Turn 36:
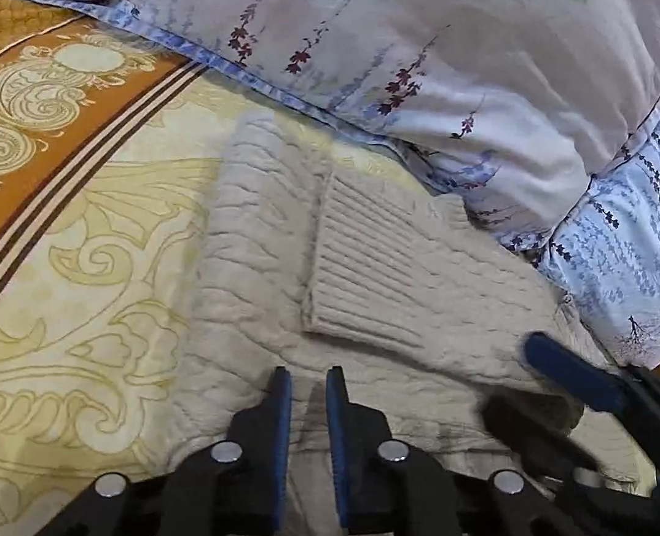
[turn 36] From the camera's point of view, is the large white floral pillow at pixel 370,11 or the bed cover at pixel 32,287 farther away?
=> The large white floral pillow
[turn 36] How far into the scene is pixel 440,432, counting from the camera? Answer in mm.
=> 155 mm
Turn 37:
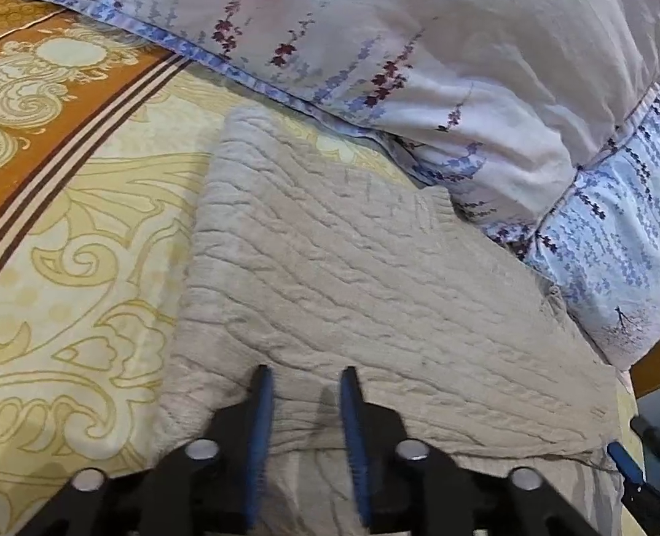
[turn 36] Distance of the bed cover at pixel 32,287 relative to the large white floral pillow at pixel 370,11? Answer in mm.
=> 212 mm
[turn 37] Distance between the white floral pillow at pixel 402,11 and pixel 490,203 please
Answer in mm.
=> 174 mm
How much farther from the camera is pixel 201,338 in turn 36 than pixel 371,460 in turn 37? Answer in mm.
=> 41 mm
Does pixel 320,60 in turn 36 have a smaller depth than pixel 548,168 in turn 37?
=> Yep
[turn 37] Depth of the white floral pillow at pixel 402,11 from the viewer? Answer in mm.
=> 180 mm
